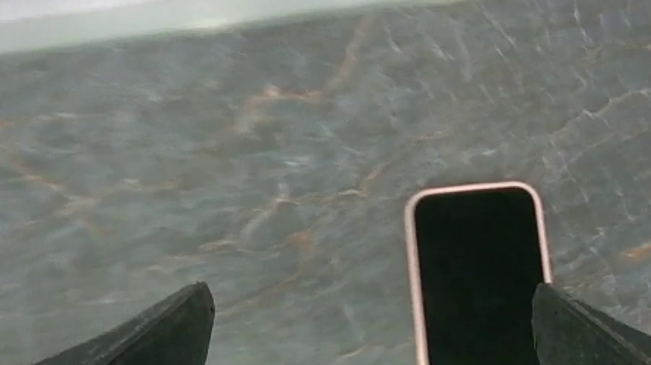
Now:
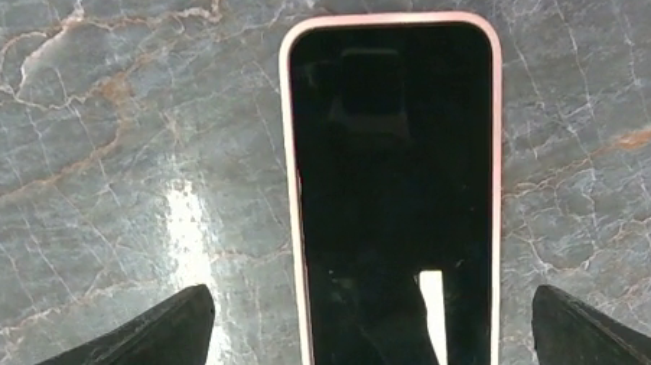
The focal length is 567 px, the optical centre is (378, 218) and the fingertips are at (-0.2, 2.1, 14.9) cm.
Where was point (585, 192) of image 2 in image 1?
[610, 291]
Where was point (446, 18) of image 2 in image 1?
[504, 185]
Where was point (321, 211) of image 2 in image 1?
[434, 308]
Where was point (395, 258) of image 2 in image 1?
[487, 339]
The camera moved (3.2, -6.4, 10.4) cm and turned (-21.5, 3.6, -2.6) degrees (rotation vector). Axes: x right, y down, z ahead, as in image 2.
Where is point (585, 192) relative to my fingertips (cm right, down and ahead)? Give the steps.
Match in image 1: (610, 291)
Lens distortion: small
Without the rotation = (610, 291) rotated by (21.5, -3.6, 2.6) degrees = (574, 86)
Parallax in y = 86 - 192 = -106 px
Pixels from centre = 86 - 218 = -132 px
Depth = (focal length * move down - pixels from centre * move ahead) / parallax = (567 * (-6.4) - (-132) * 10.4) / (-106) = (-3628.8 - (-1372.8)) / (-106) = -2256 / (-106) = 21.3 cm
Right of the camera = (x - centre x) * depth / focal length = (585 - 378) * 21.3 / 567 = 7.8 cm
Down from the camera = (y - centre y) * depth / focal length = (192 - 218) * 21.3 / 567 = -1.0 cm
From the fingertips = (right, down, depth) - fingertips = (7.8, -1.0, 21.3) - (-0.2, 2.1, 14.9) = (8.0, -3.1, 6.4) cm
Between the fingers? no
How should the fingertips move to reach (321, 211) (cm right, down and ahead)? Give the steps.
Match in image 1: (434, 308)
Lens distortion: small
Without the rotation = (434, 308) rotated by (21.5, -3.6, 2.6) degrees = (399, 94)
Parallax in y = 94 - 211 = -117 px
Pixels from centre = 94 - 218 = -124 px
Depth = (focal length * move down - pixels from centre * move ahead) / parallax = (567 * (-6.4) - (-124) * 10.4) / (-117) = (-3628.8 - (-1289.6)) / (-117) = -2339.2 / (-117) = 20.0 cm
Right of the camera = (x - centre x) * depth / focal length = (321 - 378) * 20.0 / 567 = -2.0 cm
Down from the camera = (y - centre y) * depth / focal length = (211 - 218) * 20.0 / 567 = -0.2 cm
From the fingertips = (right, down, depth) - fingertips = (-2.0, -0.2, 20.0) - (-0.2, 2.1, 14.9) = (-1.8, -2.3, 5.1) cm
Between the fingers? no
